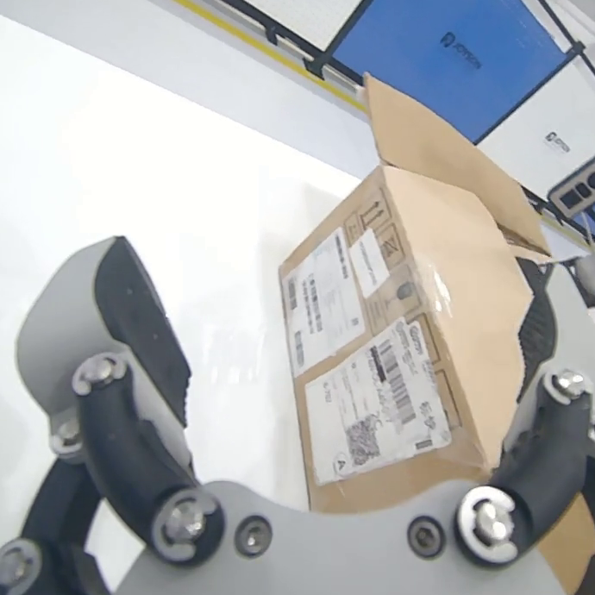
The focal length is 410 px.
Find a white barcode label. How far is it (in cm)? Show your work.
Pixel: (375, 412)
Edge pixels: (352, 354), (387, 464)
Apparent span = sqrt((387 - 352)^2 + (464 - 354)^2) = 115 px
Actual span: about 7.6 cm
Depth = focal length * actual span / apparent span = 410 * 7.6 / 115 = 27.1 cm
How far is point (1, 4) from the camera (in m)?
1.214
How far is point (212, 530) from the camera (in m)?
0.059
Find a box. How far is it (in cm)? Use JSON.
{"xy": [405, 298], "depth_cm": 28.1}
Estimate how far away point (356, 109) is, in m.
2.585
